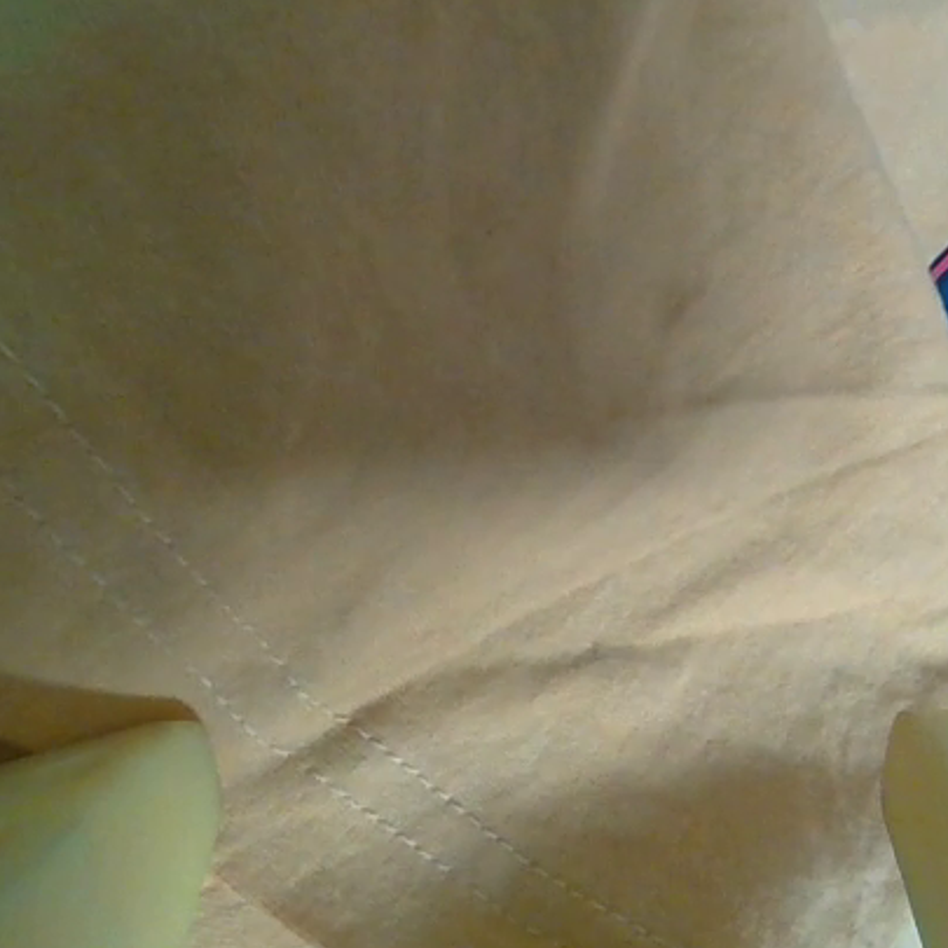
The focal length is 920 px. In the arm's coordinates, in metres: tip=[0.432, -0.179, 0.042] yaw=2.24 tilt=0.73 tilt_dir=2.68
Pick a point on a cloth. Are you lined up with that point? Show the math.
Cloth: at (361, 317)
Where the gripper would land if lowered vertically: (420, 677)
Error right in the image ≈ -0.007 m
Error up in the image ≈ 0.045 m
Image right, in the arm's axes = (cos(yaw), sin(yaw)) = (cos(2.24), sin(2.24)) = (-0.620, 0.784)
Image up, in the arm's axes = (-sin(yaw), cos(yaw)) = (-0.784, -0.620)
Move = error right × image right + error up × image up = -0.007 × (-0.620, 0.784) + 0.045 × (-0.784, -0.620) = (-0.031, -0.033) m
Target = tip + move = (0.432, -0.179) + (-0.031, -0.033) = (0.401, -0.212) m
Length of the move = √((-0.031)² + (-0.033)²) = 0.045 m
Lined up (within 0.02 m)? 0.045 ≥ 0.02, so no
